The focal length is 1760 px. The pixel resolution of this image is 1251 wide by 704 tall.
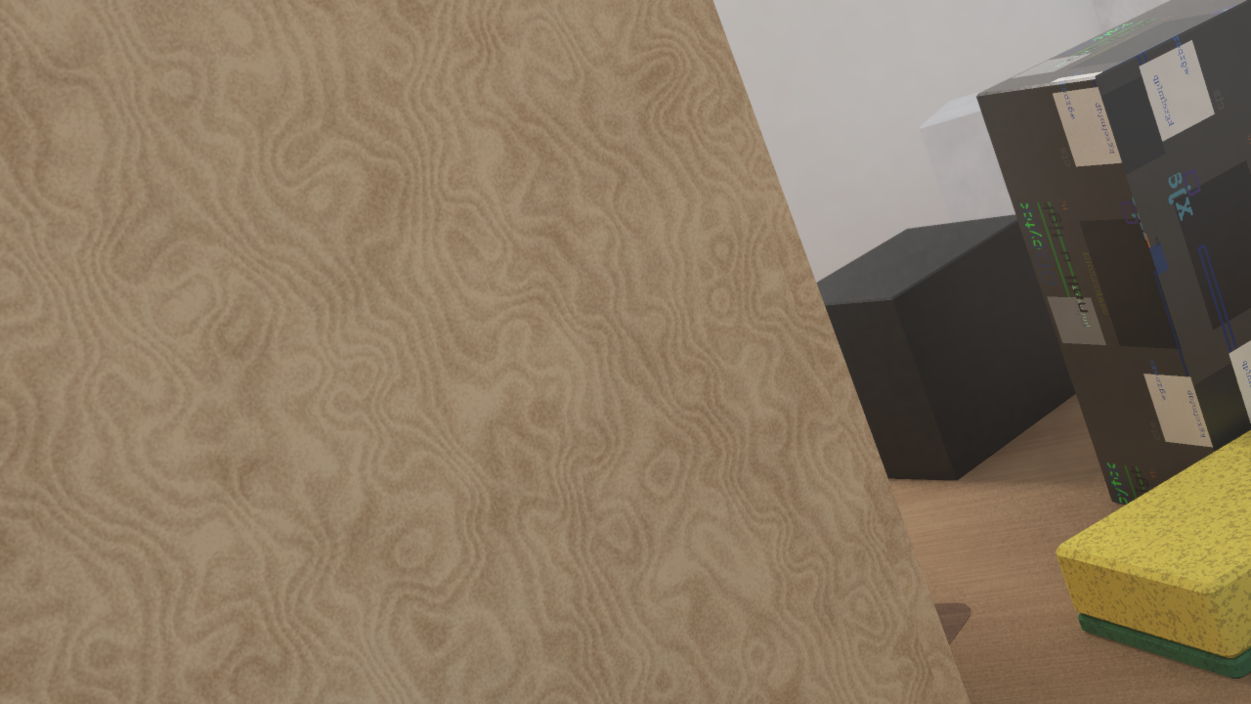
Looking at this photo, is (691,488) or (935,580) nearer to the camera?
(691,488)

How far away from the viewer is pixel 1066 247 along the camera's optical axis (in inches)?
23.36

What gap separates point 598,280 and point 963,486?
0.36m

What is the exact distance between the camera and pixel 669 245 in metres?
0.39

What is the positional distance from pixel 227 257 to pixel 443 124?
0.183ft

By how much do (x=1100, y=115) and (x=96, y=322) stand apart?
350mm

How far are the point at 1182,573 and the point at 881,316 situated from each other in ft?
0.75

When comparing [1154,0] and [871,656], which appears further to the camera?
[1154,0]

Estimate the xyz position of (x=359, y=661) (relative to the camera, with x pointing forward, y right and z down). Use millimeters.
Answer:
(336, -51, 59)

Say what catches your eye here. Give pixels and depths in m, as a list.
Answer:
- box (947, 344): 0.711 m

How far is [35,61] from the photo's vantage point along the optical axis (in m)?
0.30

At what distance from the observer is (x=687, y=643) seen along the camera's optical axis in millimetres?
386

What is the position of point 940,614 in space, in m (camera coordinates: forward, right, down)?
(0.600, 0.108, 0.090)

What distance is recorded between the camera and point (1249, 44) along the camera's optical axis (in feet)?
1.88

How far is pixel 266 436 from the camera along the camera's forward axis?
32.6cm

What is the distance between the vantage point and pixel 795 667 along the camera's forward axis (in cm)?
40.6

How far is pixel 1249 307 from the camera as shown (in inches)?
22.78

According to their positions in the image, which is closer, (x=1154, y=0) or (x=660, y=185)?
(x=660, y=185)
